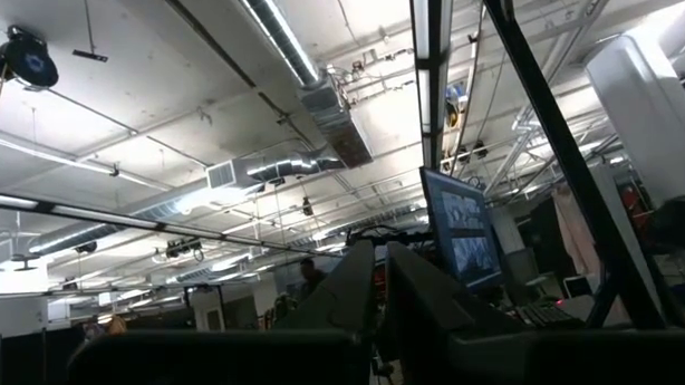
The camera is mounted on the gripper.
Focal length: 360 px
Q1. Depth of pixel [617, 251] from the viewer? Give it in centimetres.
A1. Looks like 65.0 centimetres.

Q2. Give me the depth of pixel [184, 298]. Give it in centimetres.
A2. About 385.4 centimetres.

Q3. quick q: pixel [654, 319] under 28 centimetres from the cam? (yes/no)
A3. No.

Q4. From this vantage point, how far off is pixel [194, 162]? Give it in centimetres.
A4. Around 256.9 centimetres.

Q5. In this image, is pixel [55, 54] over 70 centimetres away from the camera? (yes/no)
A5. Yes.

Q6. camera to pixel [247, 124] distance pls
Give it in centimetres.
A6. That's 226.4 centimetres.

